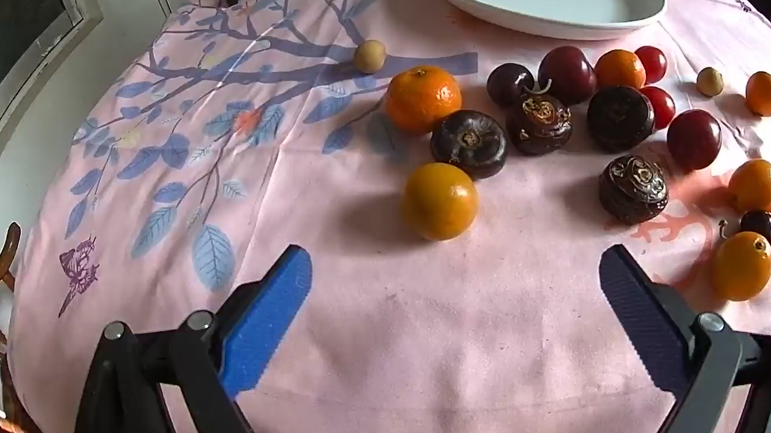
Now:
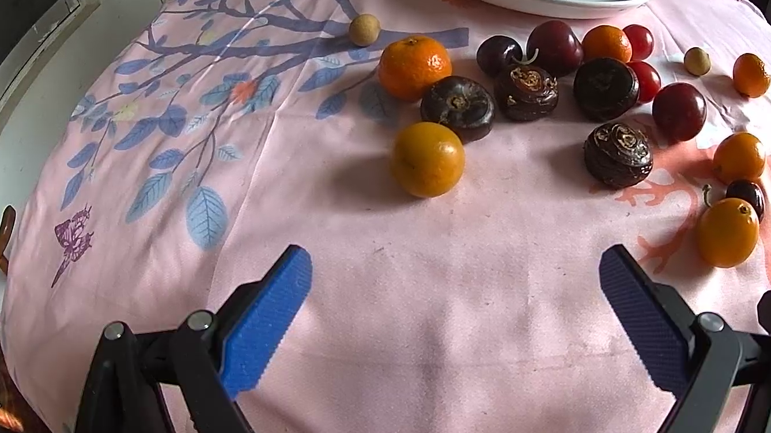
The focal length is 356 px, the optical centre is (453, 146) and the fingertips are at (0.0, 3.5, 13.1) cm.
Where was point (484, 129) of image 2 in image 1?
[496, 166]
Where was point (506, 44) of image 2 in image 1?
[517, 73]
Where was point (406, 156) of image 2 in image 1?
[419, 202]
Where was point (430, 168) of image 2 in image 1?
[443, 216]
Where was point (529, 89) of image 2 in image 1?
[542, 122]
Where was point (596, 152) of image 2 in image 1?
[612, 189]
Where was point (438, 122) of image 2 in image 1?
[449, 162]
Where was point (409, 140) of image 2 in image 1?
[421, 184]
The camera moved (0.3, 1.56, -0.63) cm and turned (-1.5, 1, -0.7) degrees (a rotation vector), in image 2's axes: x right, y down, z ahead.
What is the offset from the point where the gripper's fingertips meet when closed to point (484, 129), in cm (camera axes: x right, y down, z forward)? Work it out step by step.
Match in image 1: (496, 166)
Lens distortion: small
Corrected for the turn = (496, 166) rotated by (1.5, -1, 0.7) degrees = (489, 157)
Disparity in y = 157 − 129 = 28 px
Pixels from centre = 157 − 146 = 11 px
Depth = (focal length × move down − pixels from centre × move ahead) ÷ disparity = (356 × 1.56 − 11 × (-0.63)) ÷ 28 = (555.36 − (-6.93)) ÷ 28 = 562.29 ÷ 28 = 20.1 cm
Right of the camera = (x − centre x) × depth ÷ focal length = (484 − 453) × 20.1 ÷ 356 = 1.8 cm
Down from the camera = (y − centre y) × depth ÷ focal length = (129 − 146) × 20.1 ÷ 356 = -1.0 cm
From the fingertips = (right, down, depth) − fingertips = (1.8, -1.0, 20.1) − (0.0, 3.5, 13.1) = (1.8, -4.5, 7.0) cm
If I closed now, would that point be between the fingertips? no
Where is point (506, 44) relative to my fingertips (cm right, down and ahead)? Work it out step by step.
Match in image 1: (517, 73)
Lens distortion: too large to triangulate
Depth by eye ≈ 22.6 cm
Right of the camera ≈ 3.5 cm
Down from the camera ≈ -6.7 cm
From the fingertips = (right, down, depth) − fingertips = (3.5, -6.7, 22.6) − (0.0, 3.5, 13.1) = (3.5, -10.2, 9.5) cm
If I closed now, would that point be between the fingertips? no
